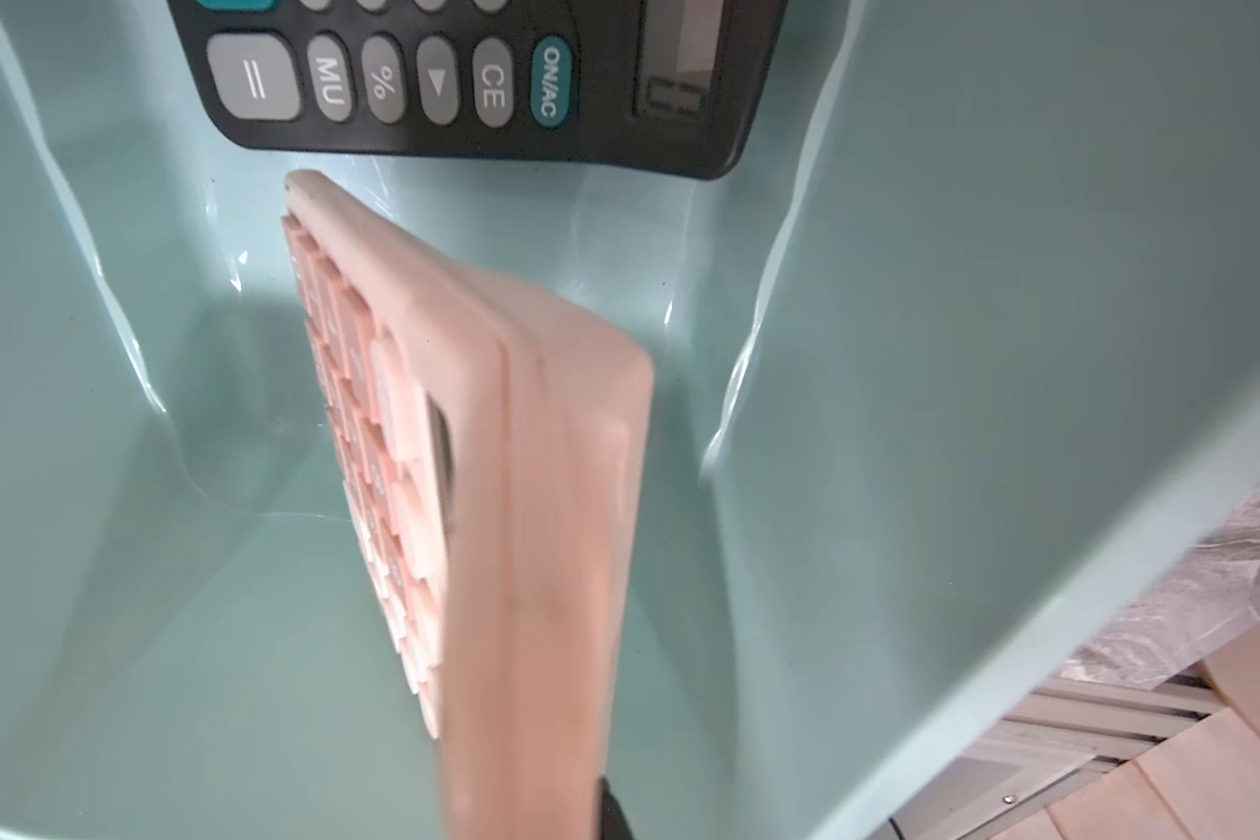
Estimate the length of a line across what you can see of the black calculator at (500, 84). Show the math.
True size ≈ 14.4 cm
Edges: (196, 84), (762, 84)
Apparent size = 762 - 196 = 566 px
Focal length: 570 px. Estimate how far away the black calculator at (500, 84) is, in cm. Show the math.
Distance = focal length · true size / apparent size = 570 · 14.4 / 566 = 14.5 cm
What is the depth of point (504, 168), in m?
0.17
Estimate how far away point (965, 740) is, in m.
0.09
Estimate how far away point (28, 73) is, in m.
0.14
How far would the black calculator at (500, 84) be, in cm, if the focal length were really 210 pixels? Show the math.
Distance = focal length · true size / apparent size = 210 · 14.4 / 566 = 5.3 cm
